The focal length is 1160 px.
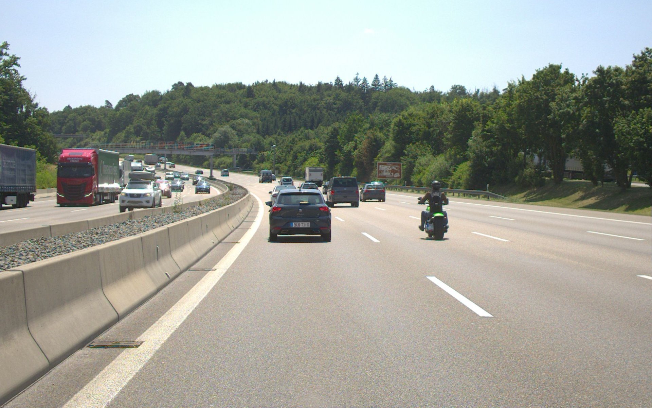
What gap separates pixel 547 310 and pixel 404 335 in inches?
121

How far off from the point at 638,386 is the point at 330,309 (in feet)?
20.1

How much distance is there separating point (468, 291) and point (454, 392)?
325 inches

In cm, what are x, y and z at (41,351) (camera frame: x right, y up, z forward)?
(-226, -120, 932)

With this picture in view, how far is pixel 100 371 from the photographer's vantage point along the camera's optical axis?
31.7ft

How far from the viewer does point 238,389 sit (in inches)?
350

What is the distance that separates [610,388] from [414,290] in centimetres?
831

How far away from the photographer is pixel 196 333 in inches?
478

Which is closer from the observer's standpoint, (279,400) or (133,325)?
(279,400)

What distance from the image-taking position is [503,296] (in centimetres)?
1626

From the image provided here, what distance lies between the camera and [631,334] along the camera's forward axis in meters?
12.1

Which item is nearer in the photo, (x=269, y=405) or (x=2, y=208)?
(x=269, y=405)

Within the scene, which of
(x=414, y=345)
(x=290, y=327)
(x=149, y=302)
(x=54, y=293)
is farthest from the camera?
(x=149, y=302)

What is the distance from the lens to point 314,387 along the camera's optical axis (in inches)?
351

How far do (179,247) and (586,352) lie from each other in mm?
10291

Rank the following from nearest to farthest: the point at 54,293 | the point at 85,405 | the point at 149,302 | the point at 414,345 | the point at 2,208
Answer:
the point at 85,405
the point at 54,293
the point at 414,345
the point at 149,302
the point at 2,208

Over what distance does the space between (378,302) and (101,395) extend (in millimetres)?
7285

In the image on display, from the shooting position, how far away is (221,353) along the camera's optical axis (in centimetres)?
1076

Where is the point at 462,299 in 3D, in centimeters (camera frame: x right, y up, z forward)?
(188, -134, 1579)

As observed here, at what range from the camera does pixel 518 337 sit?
39.0 ft

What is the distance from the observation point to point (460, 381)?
921cm

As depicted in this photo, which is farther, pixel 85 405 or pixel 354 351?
pixel 354 351

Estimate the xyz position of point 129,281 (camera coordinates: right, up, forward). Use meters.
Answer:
(-2.39, -0.99, 14.31)
